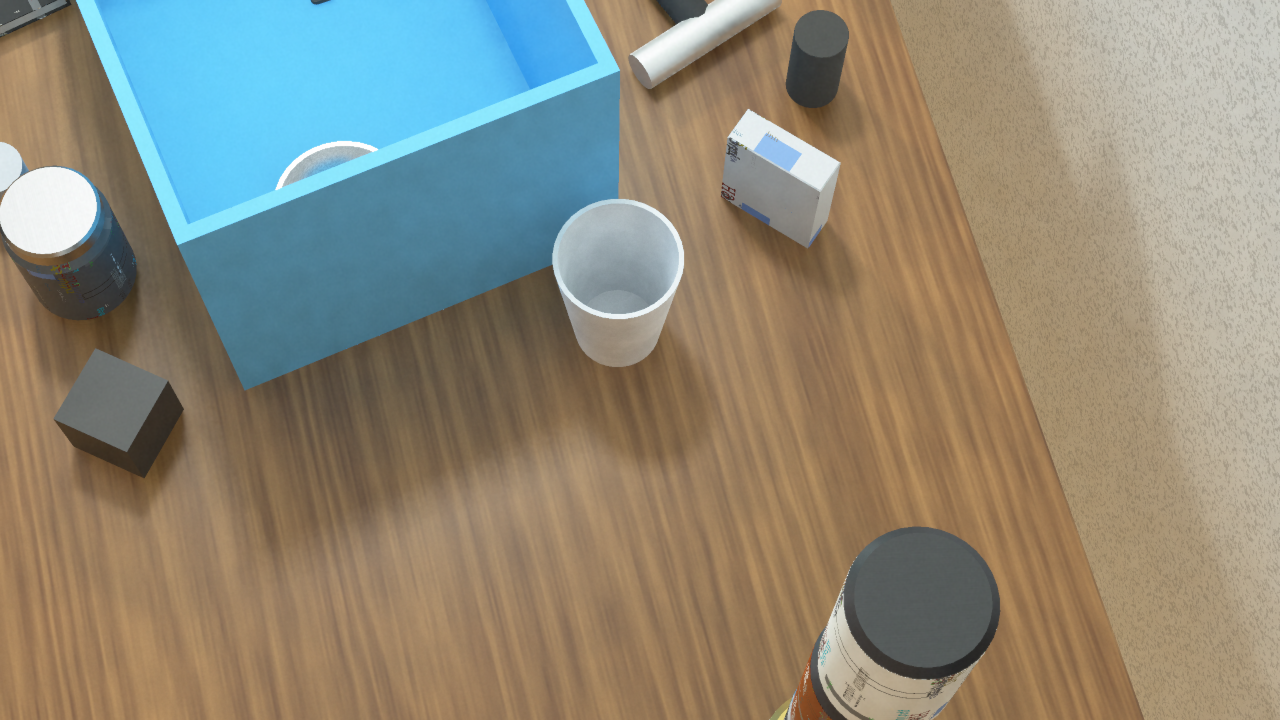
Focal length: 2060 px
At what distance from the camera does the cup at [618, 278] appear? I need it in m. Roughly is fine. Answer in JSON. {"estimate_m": 1.3}
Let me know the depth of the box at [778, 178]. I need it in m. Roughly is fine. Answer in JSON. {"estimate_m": 1.3}
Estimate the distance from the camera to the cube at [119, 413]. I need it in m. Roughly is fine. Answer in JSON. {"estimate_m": 1.2}
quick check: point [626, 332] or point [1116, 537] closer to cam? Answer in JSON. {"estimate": "point [626, 332]"}
